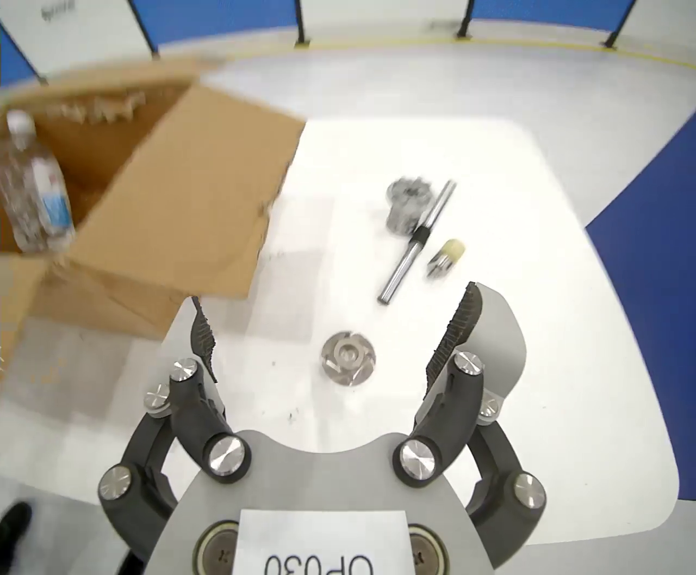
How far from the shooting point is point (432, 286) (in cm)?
30.5

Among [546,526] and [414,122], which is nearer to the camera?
[546,526]

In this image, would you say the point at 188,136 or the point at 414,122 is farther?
the point at 414,122

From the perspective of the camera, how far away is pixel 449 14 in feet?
6.65

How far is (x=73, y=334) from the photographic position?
0.31 m

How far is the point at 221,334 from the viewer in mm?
298

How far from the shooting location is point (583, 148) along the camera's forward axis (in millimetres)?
1361

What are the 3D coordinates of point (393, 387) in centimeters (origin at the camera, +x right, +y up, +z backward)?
(6.0, -10.6, -25.5)

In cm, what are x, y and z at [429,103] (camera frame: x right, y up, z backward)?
(64.4, 116.0, -164.7)

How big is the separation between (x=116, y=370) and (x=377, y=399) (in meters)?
0.28

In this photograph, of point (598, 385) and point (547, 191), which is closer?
point (598, 385)

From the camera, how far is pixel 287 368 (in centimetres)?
27.3

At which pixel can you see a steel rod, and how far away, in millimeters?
[416,243], 319 millimeters

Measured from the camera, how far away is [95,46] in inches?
88.92

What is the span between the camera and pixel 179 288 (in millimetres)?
174

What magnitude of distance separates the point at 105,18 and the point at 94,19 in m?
0.12

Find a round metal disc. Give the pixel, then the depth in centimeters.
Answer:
(348,358), 27.1 centimeters

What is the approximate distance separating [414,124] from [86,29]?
3.58 m

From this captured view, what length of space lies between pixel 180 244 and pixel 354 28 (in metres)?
2.99
